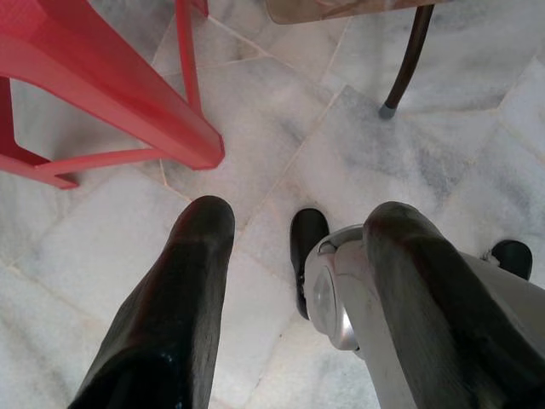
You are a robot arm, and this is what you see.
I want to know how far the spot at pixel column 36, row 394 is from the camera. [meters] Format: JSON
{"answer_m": 0.657}
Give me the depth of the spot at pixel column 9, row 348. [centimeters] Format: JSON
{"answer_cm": 66.2}
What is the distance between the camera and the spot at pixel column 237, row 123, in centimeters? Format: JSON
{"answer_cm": 64.4}
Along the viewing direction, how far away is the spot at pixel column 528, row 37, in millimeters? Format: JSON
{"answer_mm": 615}
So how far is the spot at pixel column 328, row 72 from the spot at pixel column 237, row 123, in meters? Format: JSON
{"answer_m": 0.195}
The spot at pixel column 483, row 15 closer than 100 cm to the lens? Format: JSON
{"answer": true}
